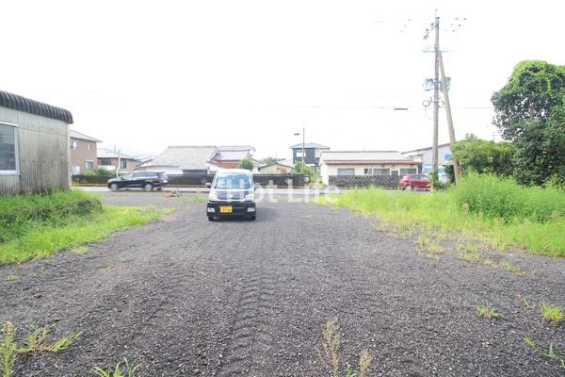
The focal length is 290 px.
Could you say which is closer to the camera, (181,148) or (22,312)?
(22,312)

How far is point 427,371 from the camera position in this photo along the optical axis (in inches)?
74.2

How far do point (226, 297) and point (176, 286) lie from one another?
2.14 ft

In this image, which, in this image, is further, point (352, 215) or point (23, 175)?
point (352, 215)

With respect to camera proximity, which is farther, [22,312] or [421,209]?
[421,209]

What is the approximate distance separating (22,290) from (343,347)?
3.48m

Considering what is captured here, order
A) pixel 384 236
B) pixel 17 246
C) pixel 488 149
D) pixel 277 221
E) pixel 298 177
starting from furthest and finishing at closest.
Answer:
pixel 298 177 → pixel 488 149 → pixel 277 221 → pixel 384 236 → pixel 17 246

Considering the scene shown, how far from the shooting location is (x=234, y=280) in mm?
3430

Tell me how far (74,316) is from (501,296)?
4212mm

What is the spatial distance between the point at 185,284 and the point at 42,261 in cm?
256

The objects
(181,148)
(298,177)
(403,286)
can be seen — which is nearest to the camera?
(403,286)

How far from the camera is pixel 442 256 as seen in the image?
4.60 meters

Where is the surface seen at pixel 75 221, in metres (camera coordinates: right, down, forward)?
(-4.85, 0.78, 6.76)

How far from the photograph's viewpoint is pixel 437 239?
5742mm

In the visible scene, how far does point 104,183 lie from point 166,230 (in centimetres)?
2428

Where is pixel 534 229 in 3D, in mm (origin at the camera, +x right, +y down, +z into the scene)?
(5031, 818, 5754)

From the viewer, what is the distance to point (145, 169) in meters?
33.2

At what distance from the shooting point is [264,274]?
364 cm

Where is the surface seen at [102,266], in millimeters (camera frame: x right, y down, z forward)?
(-2498, 1076, 3990)

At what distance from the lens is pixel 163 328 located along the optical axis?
237 cm

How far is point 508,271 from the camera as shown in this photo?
12.8ft

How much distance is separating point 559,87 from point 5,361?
19718mm

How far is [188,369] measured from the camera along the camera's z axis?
6.22 feet
